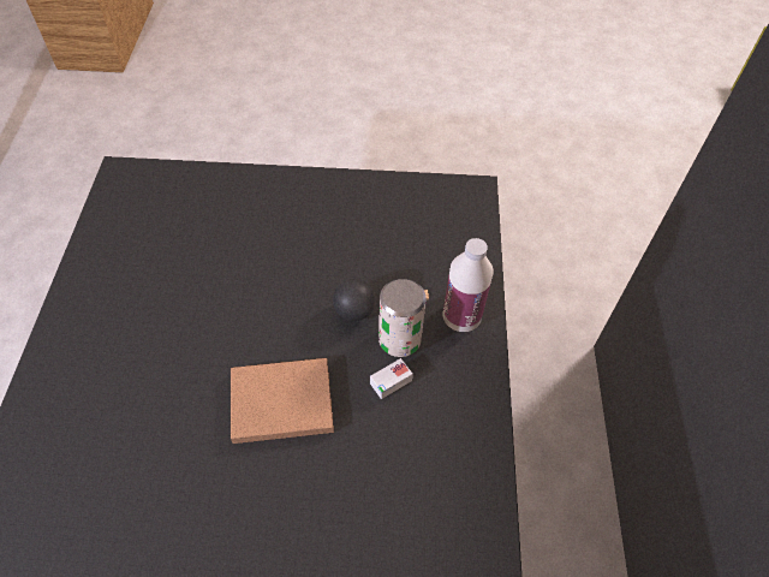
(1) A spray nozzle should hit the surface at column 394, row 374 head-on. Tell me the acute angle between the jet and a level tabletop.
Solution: approximately 89°
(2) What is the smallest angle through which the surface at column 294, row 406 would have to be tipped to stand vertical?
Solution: approximately 90°
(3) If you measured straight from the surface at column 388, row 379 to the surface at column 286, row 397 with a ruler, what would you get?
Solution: approximately 150 millimetres
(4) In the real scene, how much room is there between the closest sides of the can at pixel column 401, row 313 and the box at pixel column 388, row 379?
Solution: approximately 13 millimetres
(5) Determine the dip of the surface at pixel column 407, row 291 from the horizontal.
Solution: approximately 0°
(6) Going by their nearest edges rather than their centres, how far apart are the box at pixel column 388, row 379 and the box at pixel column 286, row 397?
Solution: approximately 60 millimetres
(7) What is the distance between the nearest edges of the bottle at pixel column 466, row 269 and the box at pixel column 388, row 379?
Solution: approximately 106 millimetres
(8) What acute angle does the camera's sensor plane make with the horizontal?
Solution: approximately 35°
